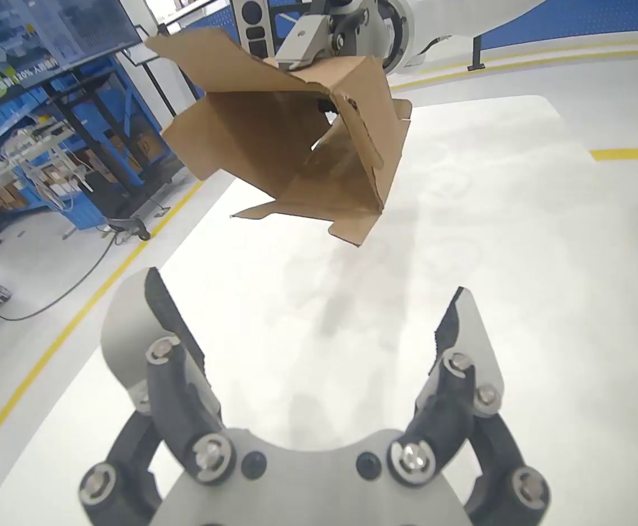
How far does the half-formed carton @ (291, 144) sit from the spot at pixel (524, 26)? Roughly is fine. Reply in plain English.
It comes to 332cm.
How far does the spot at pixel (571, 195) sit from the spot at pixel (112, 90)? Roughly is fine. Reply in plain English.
It comes to 312cm.
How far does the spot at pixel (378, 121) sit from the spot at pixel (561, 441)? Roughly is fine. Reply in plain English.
It comes to 25cm.
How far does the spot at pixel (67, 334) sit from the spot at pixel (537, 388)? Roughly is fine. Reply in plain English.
It comes to 196cm.
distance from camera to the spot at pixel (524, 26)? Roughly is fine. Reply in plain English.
The camera is 221cm from the spot at pixel (524, 26).
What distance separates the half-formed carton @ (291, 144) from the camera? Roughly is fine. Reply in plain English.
22cm.
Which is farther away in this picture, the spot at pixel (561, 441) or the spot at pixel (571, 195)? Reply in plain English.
The spot at pixel (571, 195) is farther.
